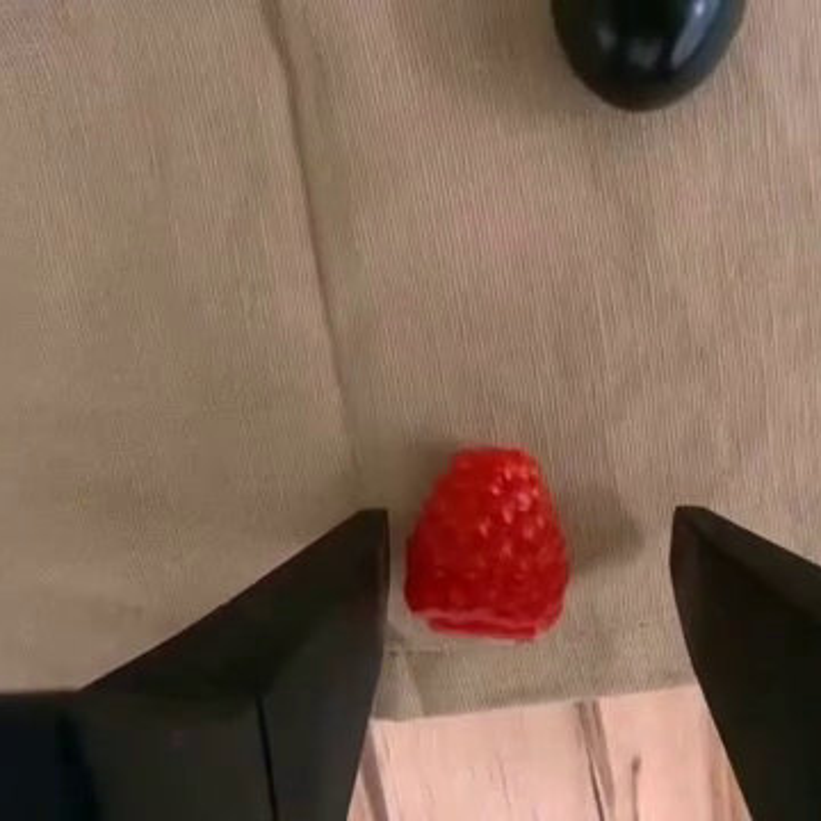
[request] How far left/right must the TCP travel to sit in line with the red raspberry located at (491,543)?
[reply] 0.3 inches to the left
